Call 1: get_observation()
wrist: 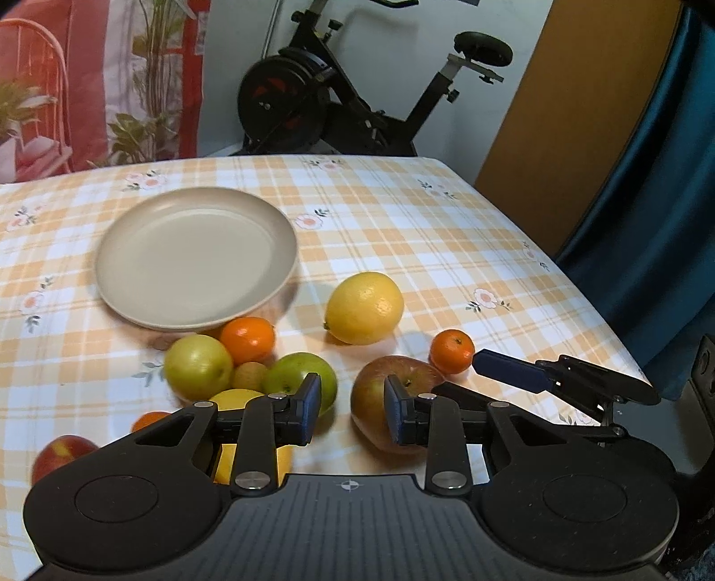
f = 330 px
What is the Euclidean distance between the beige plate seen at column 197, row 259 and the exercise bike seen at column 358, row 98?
A straight line from the beige plate seen at column 197, row 259 to the exercise bike seen at column 358, row 98 would be 37.4 inches long.
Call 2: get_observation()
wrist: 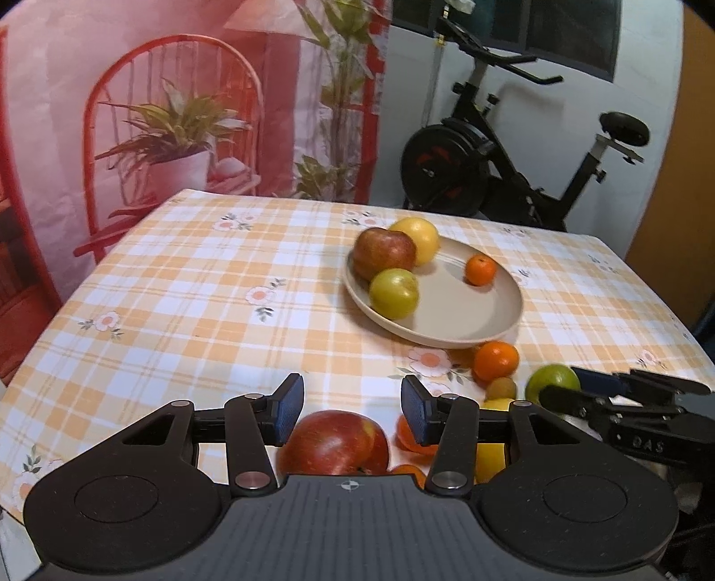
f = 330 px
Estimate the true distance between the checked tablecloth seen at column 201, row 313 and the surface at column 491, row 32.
Measured in 3D, the distance from the checked tablecloth seen at column 201, row 313 to the surface at column 491, row 32 is 76.0 inches.
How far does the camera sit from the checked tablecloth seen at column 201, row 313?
Along the camera's viewing axis, the checked tablecloth seen at column 201, row 313 is 12.0 inches out.
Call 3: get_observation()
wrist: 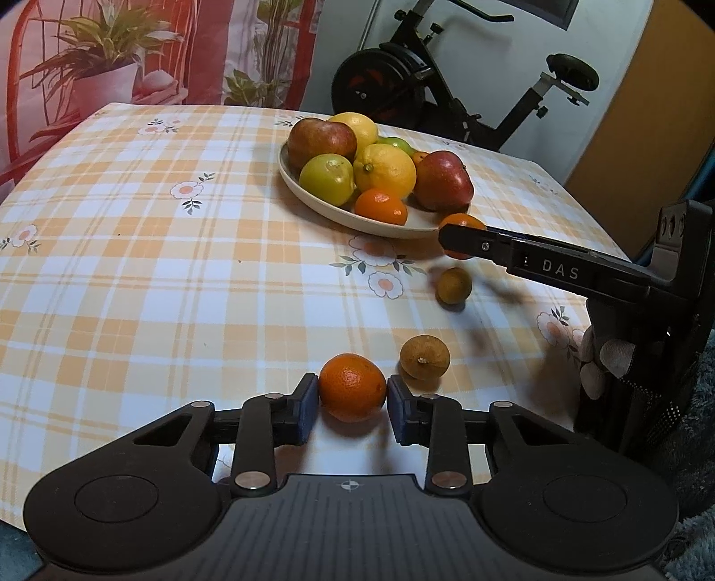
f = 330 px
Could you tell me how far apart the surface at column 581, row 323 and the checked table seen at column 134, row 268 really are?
The distance of the surface at column 581, row 323 from the checked table seen at column 134, row 268 is about 15.6 inches.
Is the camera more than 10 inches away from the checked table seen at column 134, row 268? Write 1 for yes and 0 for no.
0
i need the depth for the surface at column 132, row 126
From where the picture was taken, the surface at column 132, row 126 is about 13.4 inches away.
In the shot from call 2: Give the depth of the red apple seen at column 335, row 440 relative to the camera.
The depth of the red apple seen at column 335, row 440 is 6.2 inches.
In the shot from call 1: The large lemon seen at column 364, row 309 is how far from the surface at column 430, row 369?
The surface at column 430, row 369 and the large lemon seen at column 364, row 309 are 2.8 inches apart.
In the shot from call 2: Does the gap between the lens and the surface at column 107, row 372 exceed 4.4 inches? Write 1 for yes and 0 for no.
1
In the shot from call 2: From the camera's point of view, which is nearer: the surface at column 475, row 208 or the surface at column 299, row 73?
Depth-wise, of the surface at column 475, row 208 and the surface at column 299, row 73, the nearer is the surface at column 299, row 73.
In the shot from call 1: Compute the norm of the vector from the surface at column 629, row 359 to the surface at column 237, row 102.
The vector from the surface at column 629, row 359 to the surface at column 237, row 102 has a length of 68.6 inches.
